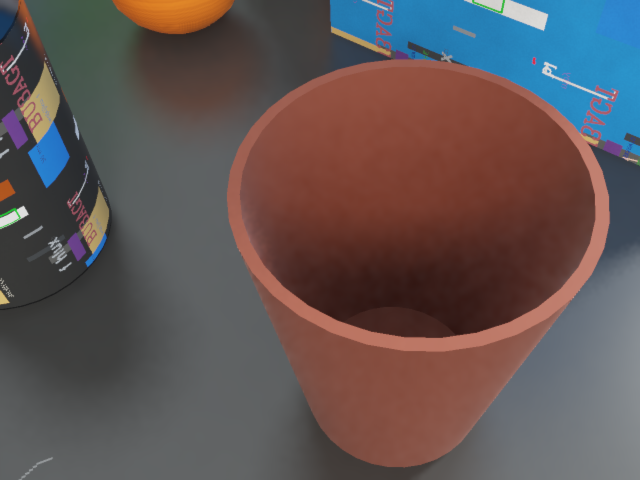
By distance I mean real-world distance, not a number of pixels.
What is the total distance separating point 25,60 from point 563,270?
0.164 m

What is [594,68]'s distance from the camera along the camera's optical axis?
0.941 ft

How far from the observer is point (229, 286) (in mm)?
278

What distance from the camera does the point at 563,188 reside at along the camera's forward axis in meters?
0.180

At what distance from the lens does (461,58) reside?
0.325 metres

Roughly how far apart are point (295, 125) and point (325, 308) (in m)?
0.079

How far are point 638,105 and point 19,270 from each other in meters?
0.242

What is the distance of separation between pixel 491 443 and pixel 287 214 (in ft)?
0.343

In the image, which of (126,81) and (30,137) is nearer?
(30,137)

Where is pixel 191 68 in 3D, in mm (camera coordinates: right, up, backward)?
(-63, 84, -354)

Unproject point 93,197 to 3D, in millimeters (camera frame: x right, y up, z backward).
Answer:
(-85, 16, -273)

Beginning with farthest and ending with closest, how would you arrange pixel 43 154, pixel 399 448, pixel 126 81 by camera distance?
pixel 126 81 > pixel 43 154 > pixel 399 448

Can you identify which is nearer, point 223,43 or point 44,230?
point 44,230

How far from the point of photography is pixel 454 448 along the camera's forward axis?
9.36 inches

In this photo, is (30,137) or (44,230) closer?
(30,137)

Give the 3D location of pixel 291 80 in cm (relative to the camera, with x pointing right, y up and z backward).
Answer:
(-1.4, 7.6, -34.6)

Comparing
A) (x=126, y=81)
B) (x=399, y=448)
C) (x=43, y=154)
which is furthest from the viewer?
(x=126, y=81)

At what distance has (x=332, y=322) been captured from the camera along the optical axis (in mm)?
147

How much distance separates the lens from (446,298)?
251 millimetres

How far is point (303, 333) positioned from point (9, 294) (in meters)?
0.153

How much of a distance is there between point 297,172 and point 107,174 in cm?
14.3

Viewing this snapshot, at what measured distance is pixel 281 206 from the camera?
20.0 centimetres

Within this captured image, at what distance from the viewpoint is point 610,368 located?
25.2cm
